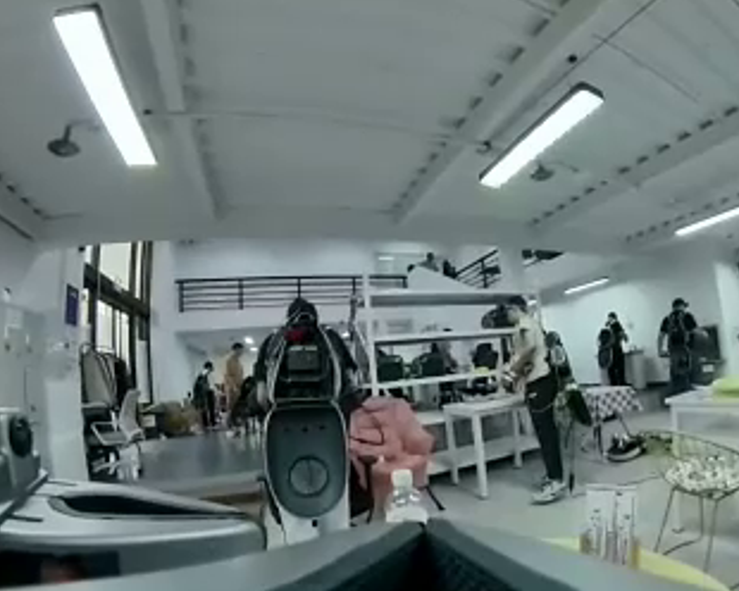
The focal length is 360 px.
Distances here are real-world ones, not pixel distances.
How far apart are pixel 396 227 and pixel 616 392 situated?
120.01 inches

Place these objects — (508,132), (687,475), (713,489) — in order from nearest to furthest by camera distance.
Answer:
1. (713,489)
2. (687,475)
3. (508,132)

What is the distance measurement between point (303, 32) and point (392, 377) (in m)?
2.62

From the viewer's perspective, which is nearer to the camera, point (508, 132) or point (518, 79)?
point (518, 79)

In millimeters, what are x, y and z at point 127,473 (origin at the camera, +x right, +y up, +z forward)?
(-2713, -1816, 3376)

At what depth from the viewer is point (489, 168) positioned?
8.517 feet

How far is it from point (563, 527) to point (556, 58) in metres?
2.79

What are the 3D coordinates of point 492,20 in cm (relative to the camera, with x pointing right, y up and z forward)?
(59.9, 152.2, 168.5)

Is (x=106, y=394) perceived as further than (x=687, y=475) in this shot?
Yes

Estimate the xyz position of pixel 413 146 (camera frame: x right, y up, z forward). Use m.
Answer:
(0.335, 1.230, 2.903)

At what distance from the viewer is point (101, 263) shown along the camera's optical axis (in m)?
5.37

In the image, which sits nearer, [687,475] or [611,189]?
[687,475]

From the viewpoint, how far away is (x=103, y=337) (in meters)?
5.24

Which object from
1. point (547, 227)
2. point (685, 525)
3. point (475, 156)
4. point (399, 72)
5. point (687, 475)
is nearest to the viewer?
point (687, 475)

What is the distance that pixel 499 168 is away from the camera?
8.293ft

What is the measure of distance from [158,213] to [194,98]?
166.3 centimetres

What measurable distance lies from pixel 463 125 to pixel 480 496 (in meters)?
2.88

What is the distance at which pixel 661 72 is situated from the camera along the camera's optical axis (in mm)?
1792

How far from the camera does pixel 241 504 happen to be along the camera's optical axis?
2841mm

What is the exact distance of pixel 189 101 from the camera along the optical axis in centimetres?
221.7

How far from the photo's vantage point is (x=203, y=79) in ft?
6.75

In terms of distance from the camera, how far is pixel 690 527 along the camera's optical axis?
1263mm

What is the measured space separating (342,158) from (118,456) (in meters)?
4.01
